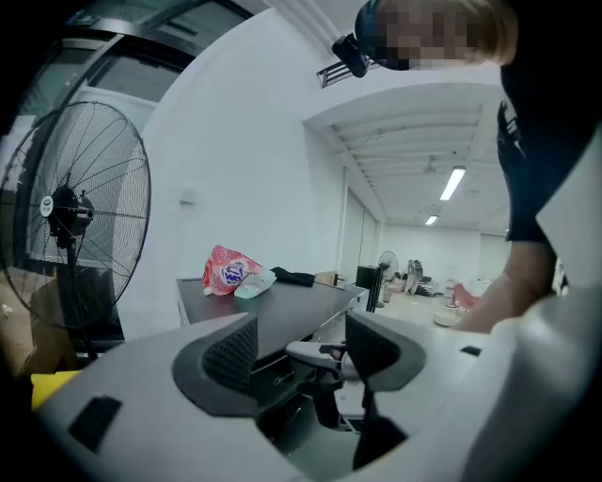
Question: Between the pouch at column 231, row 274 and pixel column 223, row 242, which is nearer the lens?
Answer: the pouch at column 231, row 274

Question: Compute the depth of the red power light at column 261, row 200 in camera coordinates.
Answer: not in view

